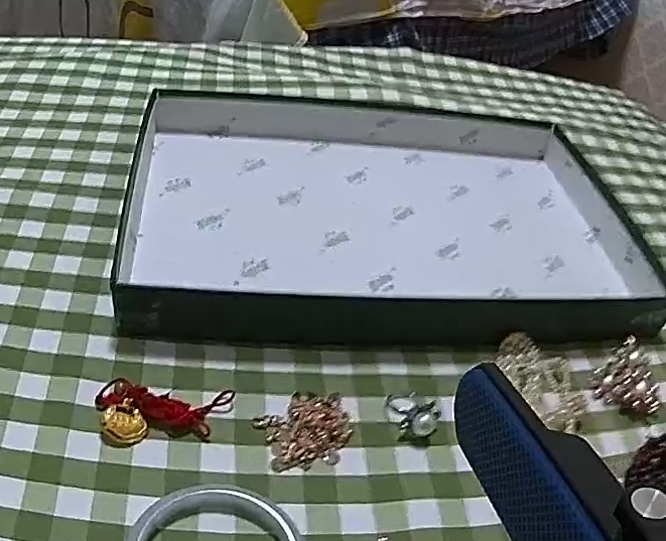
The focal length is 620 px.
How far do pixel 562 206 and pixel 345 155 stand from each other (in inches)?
6.90

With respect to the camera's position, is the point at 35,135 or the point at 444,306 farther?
the point at 35,135

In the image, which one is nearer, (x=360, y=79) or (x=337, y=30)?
(x=360, y=79)

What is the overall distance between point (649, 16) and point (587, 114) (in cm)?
124.2

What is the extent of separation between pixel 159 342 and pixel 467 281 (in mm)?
185

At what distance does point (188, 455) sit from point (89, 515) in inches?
1.98

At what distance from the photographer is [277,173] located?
0.42 meters

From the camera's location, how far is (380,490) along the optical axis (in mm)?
258

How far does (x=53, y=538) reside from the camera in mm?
209

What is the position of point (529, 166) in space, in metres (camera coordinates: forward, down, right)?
(0.495, -0.081, 0.166)

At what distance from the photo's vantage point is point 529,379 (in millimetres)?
316

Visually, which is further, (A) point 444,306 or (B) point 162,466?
(A) point 444,306

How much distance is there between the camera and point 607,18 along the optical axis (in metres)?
1.43

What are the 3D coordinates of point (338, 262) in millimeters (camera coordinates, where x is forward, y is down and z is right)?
(364, -5, 3)

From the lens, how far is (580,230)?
438 mm

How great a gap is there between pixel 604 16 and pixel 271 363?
152.7 cm

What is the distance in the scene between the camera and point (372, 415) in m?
0.29

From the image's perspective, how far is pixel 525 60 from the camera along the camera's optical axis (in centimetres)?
125.0

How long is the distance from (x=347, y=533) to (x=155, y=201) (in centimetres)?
23.5

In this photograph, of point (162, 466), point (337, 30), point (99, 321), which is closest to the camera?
point (162, 466)

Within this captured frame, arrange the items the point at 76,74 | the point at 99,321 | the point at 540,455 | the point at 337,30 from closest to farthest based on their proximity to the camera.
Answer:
1. the point at 540,455
2. the point at 99,321
3. the point at 76,74
4. the point at 337,30

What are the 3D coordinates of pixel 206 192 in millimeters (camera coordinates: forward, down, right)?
(392, -50, -81)

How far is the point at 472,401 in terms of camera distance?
117 millimetres
